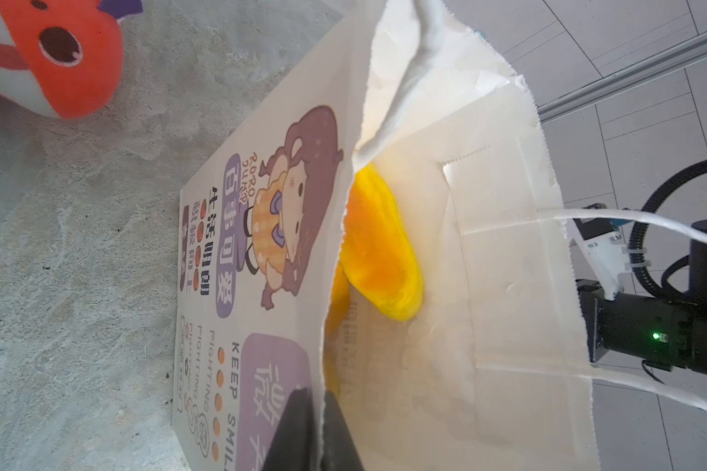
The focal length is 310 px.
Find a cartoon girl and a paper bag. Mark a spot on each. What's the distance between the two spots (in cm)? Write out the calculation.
Cartoon girl: at (288, 208), depth ≈ 11.1 cm
Paper bag: at (466, 402), depth ≈ 18.5 cm
Offset across the image ≈ 14.6 cm
Depth offset = 18.5 - 11.1 = 7.4 cm
Straight-line distance = sqrt(offset across the image^2 + depth offset^2) = sqrt(14.6^2 + 7.4^2) = 16.4 cm
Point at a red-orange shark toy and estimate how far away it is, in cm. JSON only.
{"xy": [0, 15], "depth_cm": 19.0}
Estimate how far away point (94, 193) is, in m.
0.276
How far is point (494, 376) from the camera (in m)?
0.180
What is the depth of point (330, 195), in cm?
9.0
